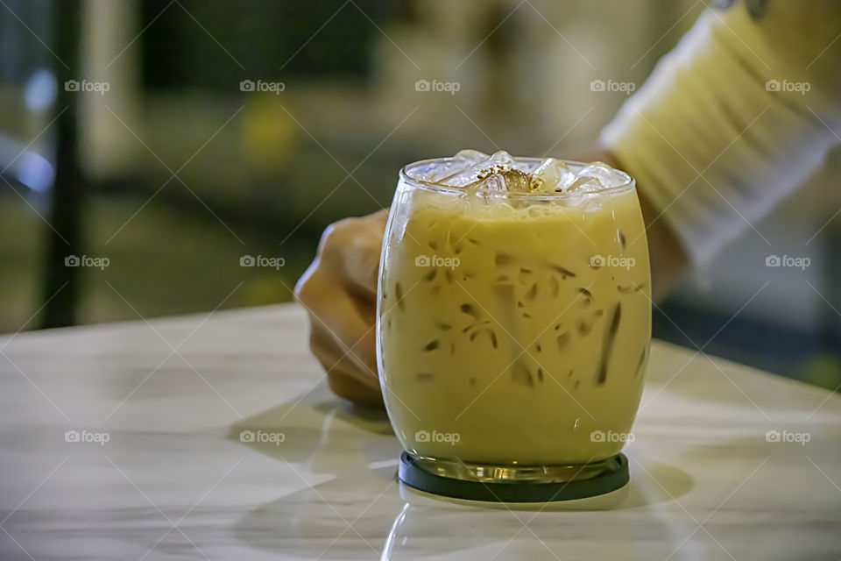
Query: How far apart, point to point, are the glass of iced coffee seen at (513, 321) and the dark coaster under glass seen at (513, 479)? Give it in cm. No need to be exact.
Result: That's roughly 5 centimeters.
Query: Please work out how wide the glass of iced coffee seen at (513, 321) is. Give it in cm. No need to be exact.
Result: 8 centimeters, roughly.
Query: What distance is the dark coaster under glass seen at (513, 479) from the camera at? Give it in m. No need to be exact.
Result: Approximately 0.48 meters.
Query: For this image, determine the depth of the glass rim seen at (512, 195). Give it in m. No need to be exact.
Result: About 0.47 meters from the camera.
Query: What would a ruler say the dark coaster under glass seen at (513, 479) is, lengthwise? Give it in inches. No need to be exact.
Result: It's about 3 inches long.
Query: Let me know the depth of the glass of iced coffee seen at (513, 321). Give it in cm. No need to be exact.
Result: Somewhere near 47 centimeters.
